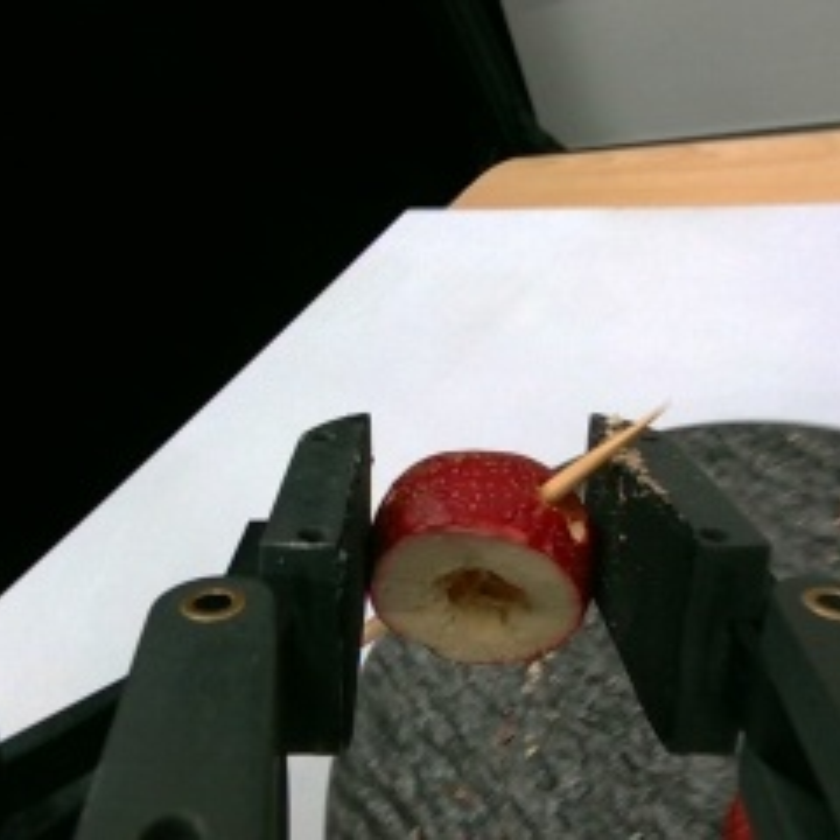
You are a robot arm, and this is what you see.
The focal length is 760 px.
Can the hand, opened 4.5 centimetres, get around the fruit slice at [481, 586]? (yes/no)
Yes.

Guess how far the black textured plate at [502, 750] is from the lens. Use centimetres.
Estimated at 22.7 centimetres.

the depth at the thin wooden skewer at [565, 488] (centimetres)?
It's 9.6 centimetres away.

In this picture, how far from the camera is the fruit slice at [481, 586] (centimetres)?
The camera is 9.9 centimetres from the fruit slice at [481, 586].

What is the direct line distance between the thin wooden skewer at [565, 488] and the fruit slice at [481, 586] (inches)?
I get 0.7 inches.

